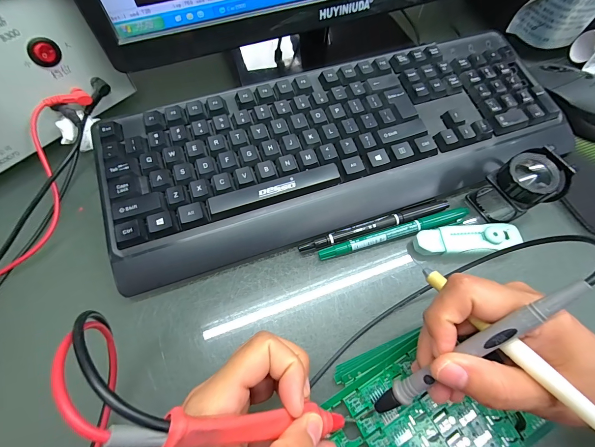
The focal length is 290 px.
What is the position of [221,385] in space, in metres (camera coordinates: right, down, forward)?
(-0.037, 0.078, 0.140)

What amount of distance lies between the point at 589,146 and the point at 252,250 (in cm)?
37.2

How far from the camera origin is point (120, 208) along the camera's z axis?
22.6 centimetres

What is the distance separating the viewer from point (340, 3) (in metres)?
0.274

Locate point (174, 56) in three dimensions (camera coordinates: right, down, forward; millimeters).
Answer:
(-112, -152, 261)

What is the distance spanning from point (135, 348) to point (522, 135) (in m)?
0.396

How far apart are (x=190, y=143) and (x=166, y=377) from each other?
18.5 centimetres

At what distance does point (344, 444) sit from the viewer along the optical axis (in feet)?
0.602

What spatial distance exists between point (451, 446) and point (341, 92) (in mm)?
289

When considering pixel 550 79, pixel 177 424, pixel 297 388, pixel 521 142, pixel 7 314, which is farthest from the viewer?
pixel 550 79

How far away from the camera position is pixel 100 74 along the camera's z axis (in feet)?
0.917

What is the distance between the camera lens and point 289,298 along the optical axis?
23.2 centimetres

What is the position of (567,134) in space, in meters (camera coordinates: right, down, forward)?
(0.278, -0.092, 0.293)

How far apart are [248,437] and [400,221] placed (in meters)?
0.194

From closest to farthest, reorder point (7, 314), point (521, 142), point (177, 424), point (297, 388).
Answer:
1. point (177, 424)
2. point (297, 388)
3. point (7, 314)
4. point (521, 142)

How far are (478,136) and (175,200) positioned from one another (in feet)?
0.920

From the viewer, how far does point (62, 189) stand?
0.271 meters

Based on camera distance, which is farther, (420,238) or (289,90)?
(289,90)

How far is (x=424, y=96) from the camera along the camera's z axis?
11.17 inches

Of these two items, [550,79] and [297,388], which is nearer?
[297,388]

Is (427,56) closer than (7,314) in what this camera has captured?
No

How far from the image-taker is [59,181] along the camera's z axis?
27.2 cm

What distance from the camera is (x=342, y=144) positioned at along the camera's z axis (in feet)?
0.846
